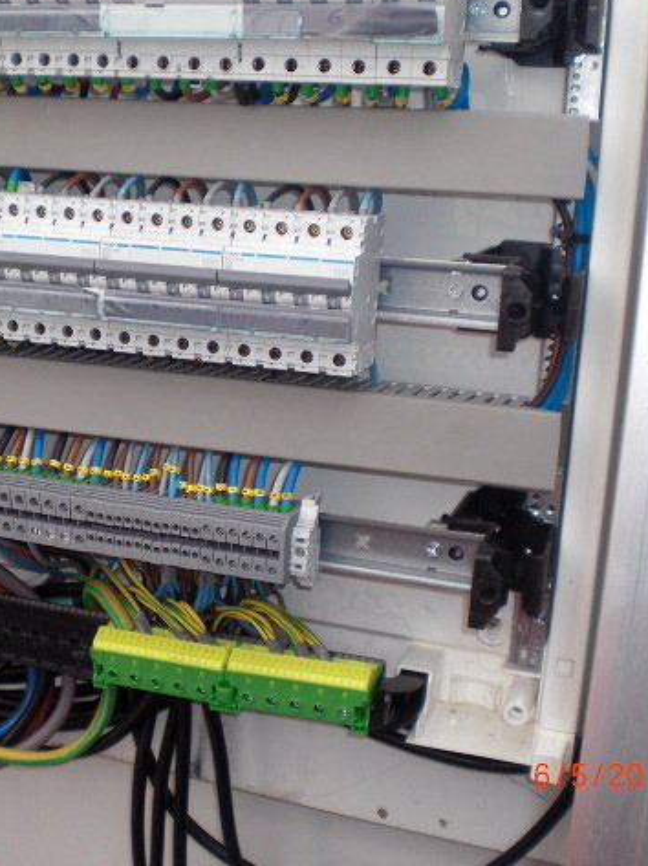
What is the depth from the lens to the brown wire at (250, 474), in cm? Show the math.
Opposite edges: (254, 456), (244, 497)
Real size parallel to the image plane ~ 2.4 cm
Size in pixels = sqrt((254 - 244)**2 + (497 - 456)**2) = 42 px
Focal length ~ 1280 px
Depth = focal length * real size / size in pixels = 1280 * 2.4 / 42 = 73.1 cm
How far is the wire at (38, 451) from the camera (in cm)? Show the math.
Opposite edges: (39, 430), (36, 473)
Real size parallel to the image plane ~ 2.6 cm
Size in pixels = sqrt((39 - 36)**2 + (473 - 430)**2) = 43 px
Depth = focal length * real size / size in pixels = 1280 * 2.6 / 43 = 77.4 cm
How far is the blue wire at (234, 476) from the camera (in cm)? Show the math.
Opposite edges: (235, 454), (231, 497)
Real size parallel to the image plane ~ 2.4 cm
Size in pixels = sqrt((235 - 231)**2 + (497 - 454)**2) = 43 px
Depth = focal length * real size / size in pixels = 1280 * 2.4 / 43 = 71.4 cm
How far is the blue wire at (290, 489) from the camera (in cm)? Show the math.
Opposite edges: (295, 461), (285, 511)
Real size parallel to the image plane ~ 2.9 cm
Size in pixels = sqrt((295 - 285)**2 + (511 - 461)**2) = 51 px
Depth = focal length * real size / size in pixels = 1280 * 2.9 / 51 = 72.8 cm
